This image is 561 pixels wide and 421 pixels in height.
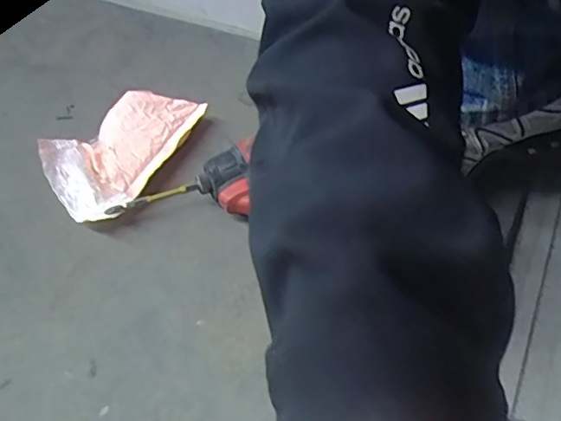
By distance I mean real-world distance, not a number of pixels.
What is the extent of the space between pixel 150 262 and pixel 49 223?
110 millimetres

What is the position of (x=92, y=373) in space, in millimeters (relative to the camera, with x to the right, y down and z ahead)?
(-141, 122, 407)

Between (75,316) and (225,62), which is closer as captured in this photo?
(75,316)

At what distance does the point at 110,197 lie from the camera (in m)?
0.530

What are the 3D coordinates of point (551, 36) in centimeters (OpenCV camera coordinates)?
(22.1, -14.2, 44.5)

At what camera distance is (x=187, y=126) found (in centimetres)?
59.5

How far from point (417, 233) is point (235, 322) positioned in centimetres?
30.4

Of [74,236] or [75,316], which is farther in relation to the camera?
[74,236]

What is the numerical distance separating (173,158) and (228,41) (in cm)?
22.8

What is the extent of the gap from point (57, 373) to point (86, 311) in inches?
2.35

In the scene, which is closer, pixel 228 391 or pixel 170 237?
pixel 228 391

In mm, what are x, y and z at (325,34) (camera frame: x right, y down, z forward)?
(19, -73, 226)

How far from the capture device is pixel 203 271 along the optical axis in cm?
47.7

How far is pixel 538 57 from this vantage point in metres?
0.447

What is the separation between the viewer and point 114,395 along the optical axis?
1.294ft

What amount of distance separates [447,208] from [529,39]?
0.342 meters

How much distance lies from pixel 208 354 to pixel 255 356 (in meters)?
0.037

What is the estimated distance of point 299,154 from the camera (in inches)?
7.37

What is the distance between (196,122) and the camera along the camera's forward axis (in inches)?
23.91

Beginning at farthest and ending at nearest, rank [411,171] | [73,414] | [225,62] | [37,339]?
1. [225,62]
2. [37,339]
3. [73,414]
4. [411,171]

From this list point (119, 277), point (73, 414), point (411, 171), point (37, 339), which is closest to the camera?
point (411, 171)

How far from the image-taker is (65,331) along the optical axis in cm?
43.5

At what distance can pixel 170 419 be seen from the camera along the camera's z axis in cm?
37.8
